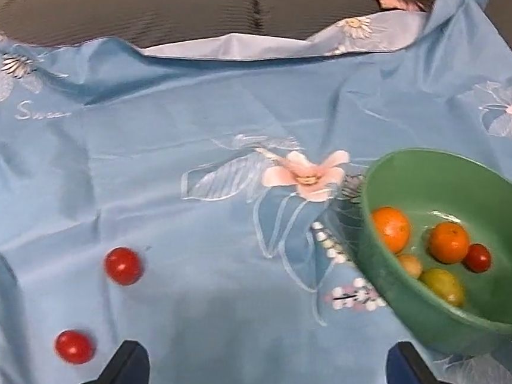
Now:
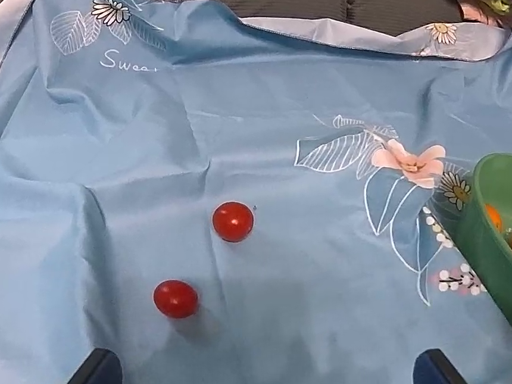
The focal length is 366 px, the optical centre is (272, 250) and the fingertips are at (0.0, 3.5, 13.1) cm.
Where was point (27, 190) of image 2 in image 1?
out of view
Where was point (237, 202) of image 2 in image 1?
[124, 246]
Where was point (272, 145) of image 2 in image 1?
[165, 180]
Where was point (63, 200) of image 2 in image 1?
out of view
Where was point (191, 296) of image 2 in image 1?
[88, 343]
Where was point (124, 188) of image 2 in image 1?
[23, 248]
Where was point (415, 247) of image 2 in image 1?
[310, 265]
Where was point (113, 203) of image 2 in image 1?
[18, 262]
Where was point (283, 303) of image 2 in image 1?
[172, 340]
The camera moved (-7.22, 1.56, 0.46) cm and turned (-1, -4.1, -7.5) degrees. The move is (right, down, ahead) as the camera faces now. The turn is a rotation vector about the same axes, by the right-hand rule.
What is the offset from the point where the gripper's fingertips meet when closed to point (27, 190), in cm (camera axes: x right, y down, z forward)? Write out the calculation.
Same point in image 1: out of view, so can't triangulate
Estimated depth: about 25.6 cm
Right of the camera: about -20.7 cm
Down from the camera: about -5.1 cm
From the fingertips = (right, down, depth) - fingertips = (-20.7, -5.1, 25.6) - (0.0, 3.5, 13.1) = (-20.7, -8.6, 12.5) cm
If I closed now, would that point be between the fingertips? no
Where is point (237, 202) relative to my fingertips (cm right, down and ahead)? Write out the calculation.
Same point in image 1: (124, 246)
Lens distortion: too large to triangulate
Estimated depth: about 31.2 cm
Right of the camera = (x - centre x) * depth / focal length = (237 - 272) * 31.2 / 366 = -3.0 cm
Down from the camera = (y - centre y) * depth / focal length = (202 - 250) * 31.2 / 366 = -4.1 cm
From the fingertips = (right, down, depth) - fingertips = (-3.0, -4.1, 31.2) - (0.0, 3.5, 13.1) = (-3.0, -7.6, 18.1) cm
If I closed now, would that point be between the fingertips? no
